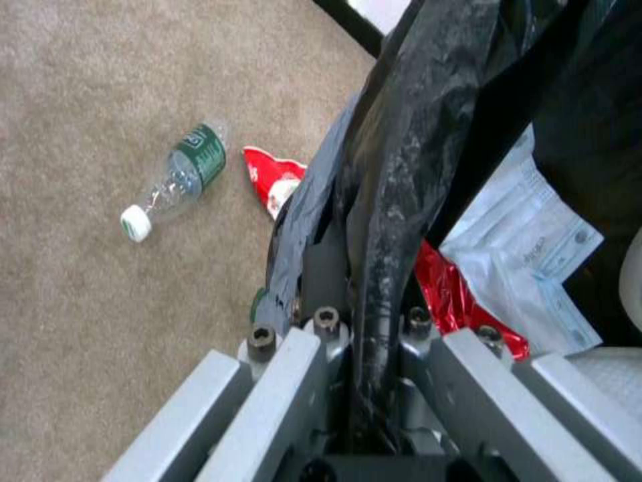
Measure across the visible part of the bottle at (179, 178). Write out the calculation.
Physical span ≈ 22.1 cm
Edges: (128, 237), (225, 127)
Span in pixels = sqrt((225 - 128)^2 + (237 - 127)^2) = 147 px
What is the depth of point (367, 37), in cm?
89.1
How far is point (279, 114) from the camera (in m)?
0.64
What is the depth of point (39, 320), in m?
0.34
